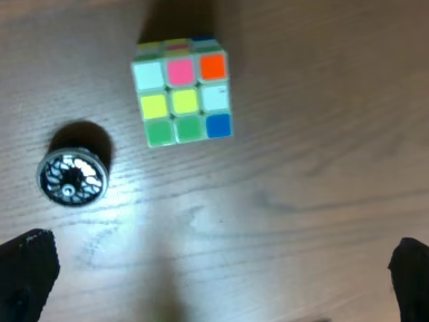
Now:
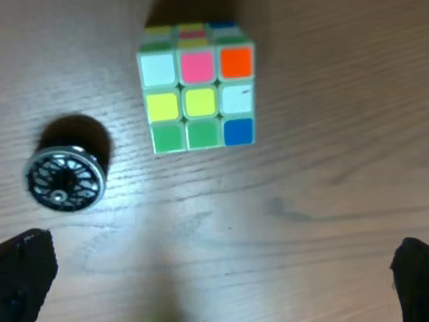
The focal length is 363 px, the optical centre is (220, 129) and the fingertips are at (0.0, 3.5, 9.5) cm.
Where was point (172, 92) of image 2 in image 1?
[162, 94]
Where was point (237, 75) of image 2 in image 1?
[214, 77]
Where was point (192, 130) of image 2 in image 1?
[179, 126]
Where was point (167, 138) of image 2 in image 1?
[159, 132]
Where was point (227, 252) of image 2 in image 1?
[220, 244]
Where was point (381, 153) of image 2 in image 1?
[352, 146]
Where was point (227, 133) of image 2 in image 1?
[209, 126]
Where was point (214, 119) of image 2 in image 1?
[197, 116]
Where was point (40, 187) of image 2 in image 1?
[52, 185]
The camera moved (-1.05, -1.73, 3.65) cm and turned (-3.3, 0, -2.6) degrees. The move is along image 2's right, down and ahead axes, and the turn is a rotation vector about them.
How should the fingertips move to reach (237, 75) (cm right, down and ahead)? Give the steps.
Match in image 1: (214, 77)
Lens distortion: small
Without the rotation = (214, 77) rotated by (3.3, 0, 2.6) degrees = (217, 55)
Parallax in x = 217 - 237 = -20 px
Pixels from centre = 217 - 220 = -3 px
Depth = (focal length * move right - pixels from centre * move ahead) / parallax = (363 * (-1.05) - (-3) * 3.65) / (-20) = (-381.15 - (-10.95)) / (-20) = -370.2 / (-20) = 18.5 cm
Right of the camera = (x - centre x) * depth / focal length = (237 - 220) * 18.5 / 363 = 0.9 cm
Down from the camera = (y - centre y) * depth / focal length = (75 - 129) * 18.5 / 363 = -2.8 cm
From the fingertips = (right, down, depth) - fingertips = (0.9, -2.8, 18.5) - (0.0, 3.5, 9.5) = (0.9, -6.3, 9.0) cm
Would the fingertips close on that exact spot? no
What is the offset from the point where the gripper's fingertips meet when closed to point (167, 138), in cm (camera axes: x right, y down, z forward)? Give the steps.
Match in image 1: (159, 132)
Lens distortion: small
Without the rotation = (159, 132) rotated by (3.3, 0, 2.6) degrees = (159, 108)
Parallax in y = 108 - 138 = -30 px
Pixels from centre = 108 - 129 = -21 px
Depth = (focal length * move down - pixels from centre * move ahead) / parallax = (363 * (-1.73) - (-21) * 3.65) / (-30) = (-627.99 - (-76.65)) / (-30) = -551.34 / (-30) = 18.4 cm
Right of the camera = (x - centre x) * depth / focal length = (167 - 220) * 18.4 / 363 = -2.7 cm
Down from the camera = (y - centre y) * depth / focal length = (138 - 129) * 18.4 / 363 = 0.5 cm
From the fingertips = (right, down, depth) - fingertips = (-2.7, 0.5, 18.4) - (0.0, 3.5, 9.5) = (-2.7, -3.0, 8.9) cm
Would the fingertips close on that exact spot? no
